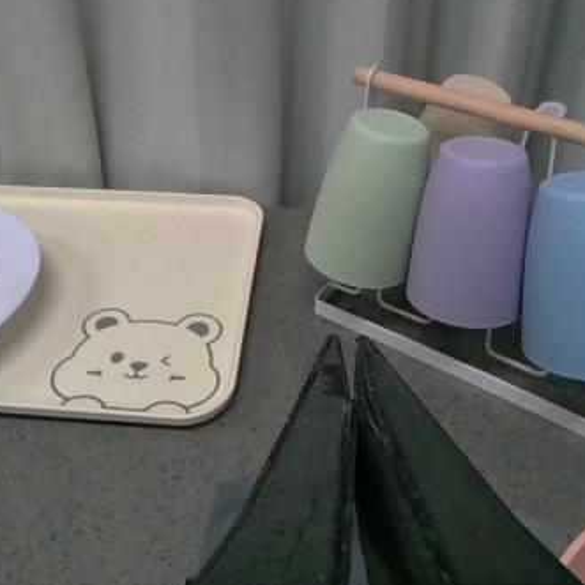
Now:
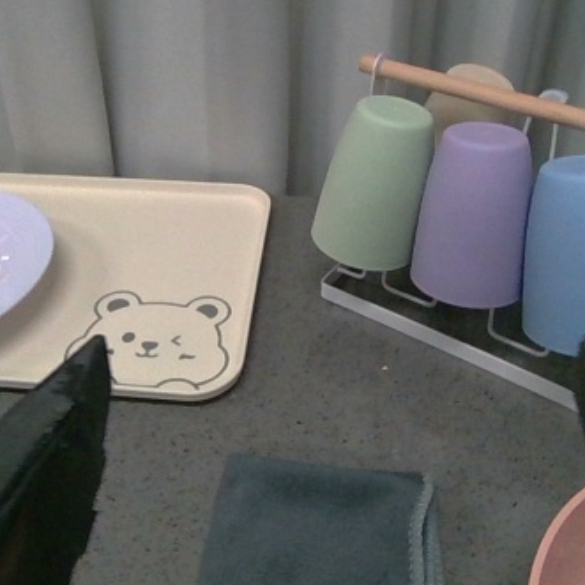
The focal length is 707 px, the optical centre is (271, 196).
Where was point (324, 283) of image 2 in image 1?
[318, 299]
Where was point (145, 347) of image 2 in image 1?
[134, 367]
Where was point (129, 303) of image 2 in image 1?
[118, 321]
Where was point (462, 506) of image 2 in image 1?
hidden
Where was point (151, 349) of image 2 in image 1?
[140, 369]
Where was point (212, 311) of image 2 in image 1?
[203, 330]
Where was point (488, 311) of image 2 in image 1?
[486, 331]
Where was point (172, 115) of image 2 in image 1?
[162, 126]
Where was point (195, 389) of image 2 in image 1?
[185, 412]
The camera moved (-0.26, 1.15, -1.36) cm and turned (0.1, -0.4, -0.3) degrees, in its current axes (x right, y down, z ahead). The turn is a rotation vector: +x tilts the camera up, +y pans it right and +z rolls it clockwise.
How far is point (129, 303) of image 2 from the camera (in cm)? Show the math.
In image 1: (118, 321)
Lens distortion: small
With the camera's turn undone = (118, 321) rotated by (-0.1, 0.4, 0.3) degrees = (122, 321)
Parallax in y = 321 - 303 = 18 px
Pixels from centre = 321 - 196 = 125 px
Depth = (focal length × move down - pixels from centre × move ahead) / parallax = (707 × 1.15 - 125 × (-1.36)) / 18 = (813.05 - (-170)) / 18 = 983.05 / 18 = 54.6 cm
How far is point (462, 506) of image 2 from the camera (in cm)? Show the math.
In image 1: hidden, so can't triangulate
Depth ≈ 39.6 cm
